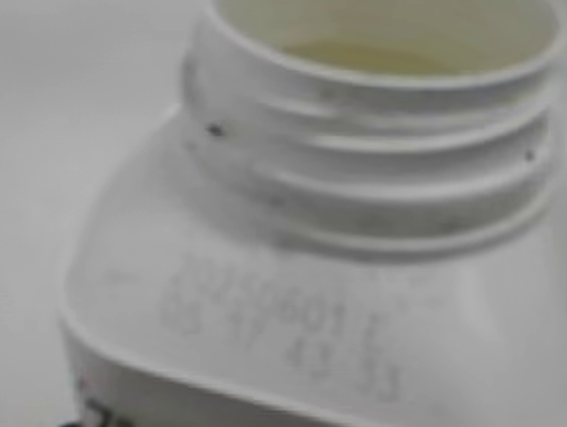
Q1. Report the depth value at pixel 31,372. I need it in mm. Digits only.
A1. 213

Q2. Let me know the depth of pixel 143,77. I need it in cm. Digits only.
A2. 32.2

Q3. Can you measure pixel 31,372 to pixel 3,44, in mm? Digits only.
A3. 155

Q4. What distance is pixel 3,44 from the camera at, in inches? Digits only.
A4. 13.2

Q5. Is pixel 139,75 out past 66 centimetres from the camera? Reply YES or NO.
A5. NO

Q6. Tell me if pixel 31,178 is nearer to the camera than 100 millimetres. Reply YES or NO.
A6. NO

